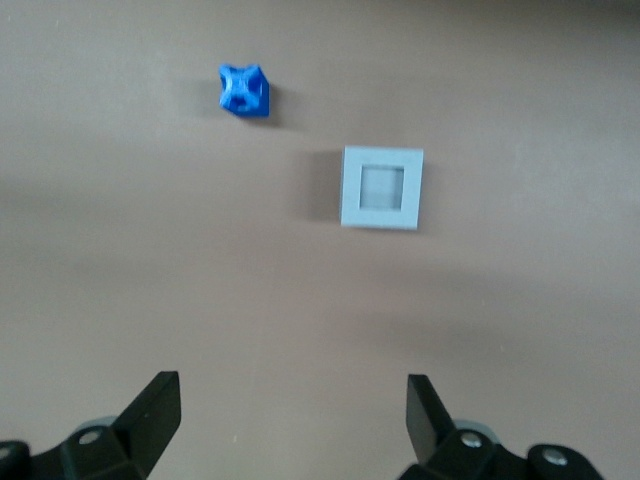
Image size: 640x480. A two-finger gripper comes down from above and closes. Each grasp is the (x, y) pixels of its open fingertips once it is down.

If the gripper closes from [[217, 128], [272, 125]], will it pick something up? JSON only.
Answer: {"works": false, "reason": "misses"}

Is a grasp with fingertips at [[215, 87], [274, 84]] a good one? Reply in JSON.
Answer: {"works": true}

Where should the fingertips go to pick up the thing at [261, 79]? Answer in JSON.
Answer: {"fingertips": [[216, 90], [272, 91]]}

